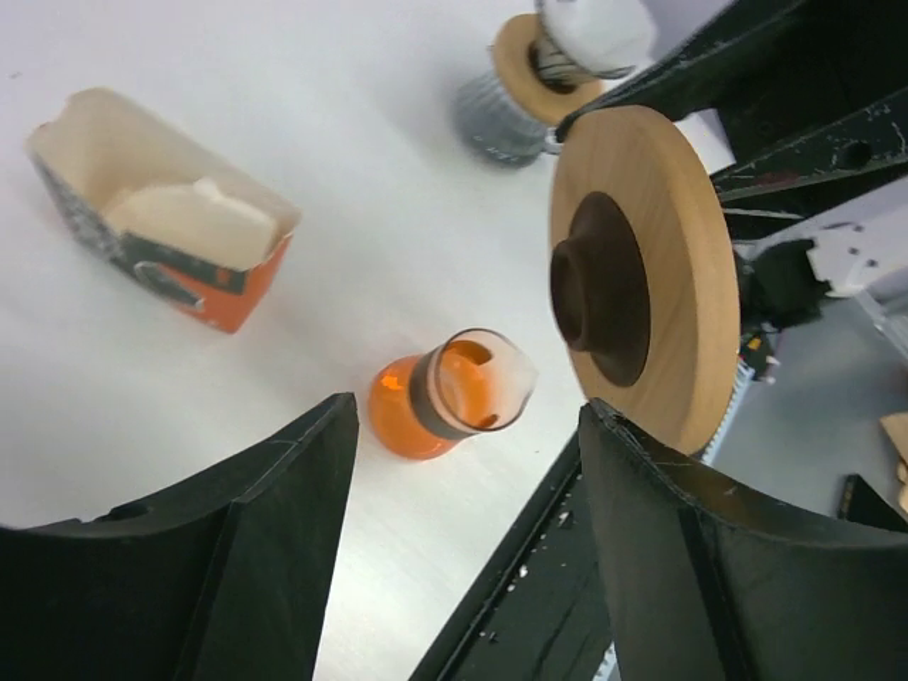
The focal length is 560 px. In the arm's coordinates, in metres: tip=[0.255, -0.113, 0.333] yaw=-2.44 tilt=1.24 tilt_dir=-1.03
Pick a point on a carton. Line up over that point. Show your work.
Carton: at (180, 220)
Spot straight below the gripper: (300, 491)
Error right in the image ≈ -0.103 m
Error up in the image ≈ 0.159 m
Image right, in the arm's axes = (cos(yaw), sin(yaw)) = (cos(-2.44), sin(-2.44)) = (-0.764, -0.645)
Image up, in the arm's axes = (-sin(yaw), cos(yaw)) = (0.645, -0.764)
Move = error right × image right + error up × image up = -0.103 × (-0.764, -0.645) + 0.159 × (0.645, -0.764) = (0.181, -0.055) m
New position = tip + move = (0.255, -0.113) + (0.181, -0.055) = (0.436, -0.168) m
Distance to move = √(0.181² + (-0.055)²) = 0.189 m
Already lined up (within 0.02 m)? 0.189 ≥ 0.02, so no
